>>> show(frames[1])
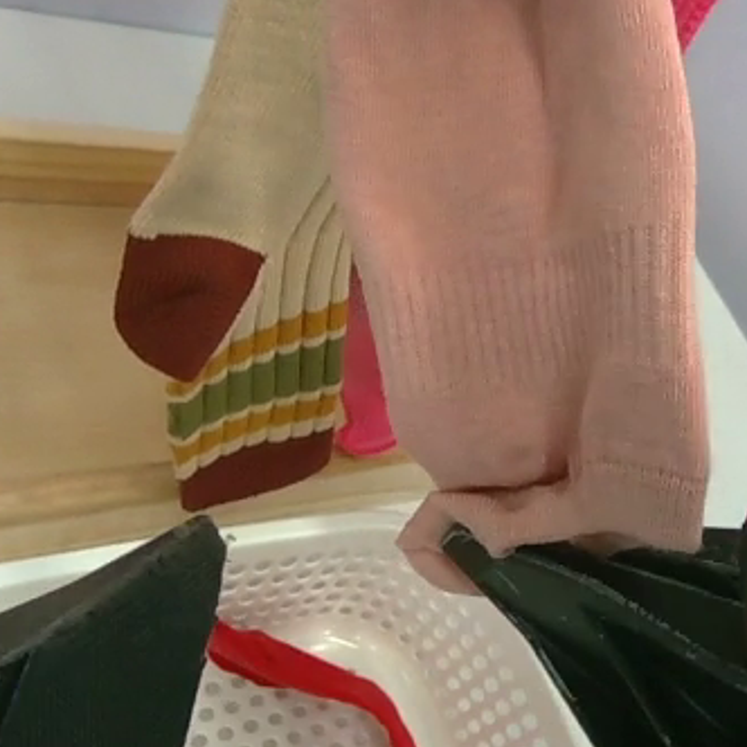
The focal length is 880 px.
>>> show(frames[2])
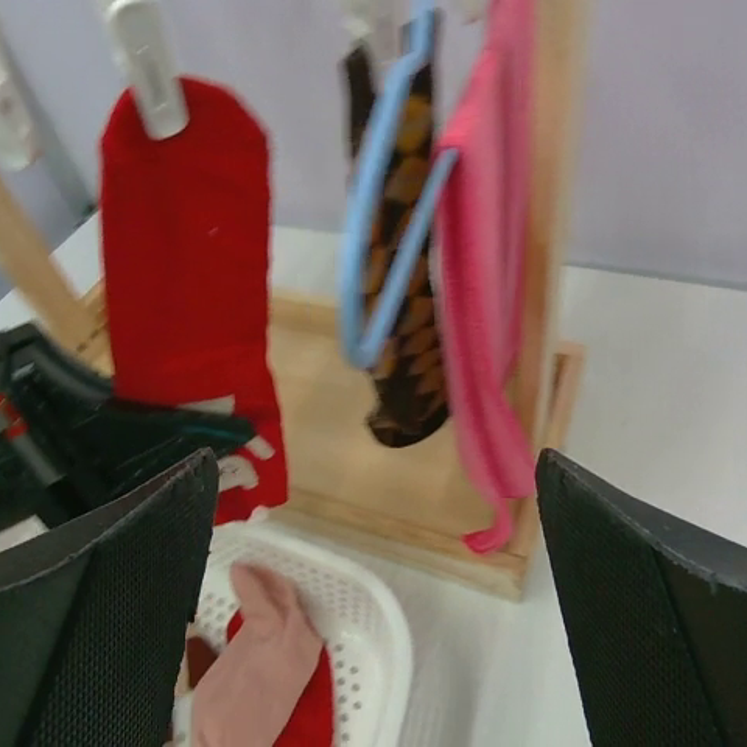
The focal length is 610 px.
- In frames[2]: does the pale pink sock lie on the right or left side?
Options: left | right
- left
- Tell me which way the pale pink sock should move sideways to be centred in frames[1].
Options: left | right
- left
